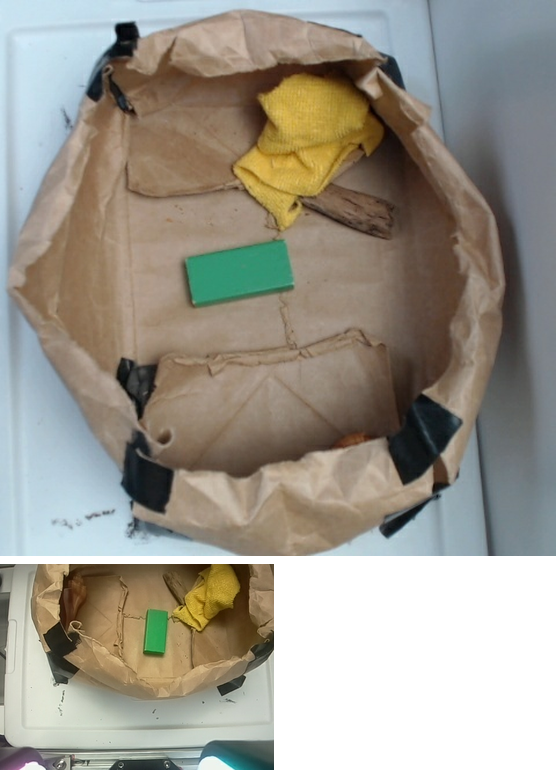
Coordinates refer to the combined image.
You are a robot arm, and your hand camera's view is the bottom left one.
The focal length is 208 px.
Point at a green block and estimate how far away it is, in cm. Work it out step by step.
Pixel: (155, 631)
Opposite edges: (154, 654), (158, 610)
Apparent size = sqrt((158 - 154)**2 + (654 - 610)**2) = 44 px
Physical size ~ 6.2 cm
Depth = focal length * physical size / apparent size = 208 * 6.2 / 44 = 29.3 cm
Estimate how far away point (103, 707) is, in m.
0.285
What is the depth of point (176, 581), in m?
0.289
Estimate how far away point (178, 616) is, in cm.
29.3
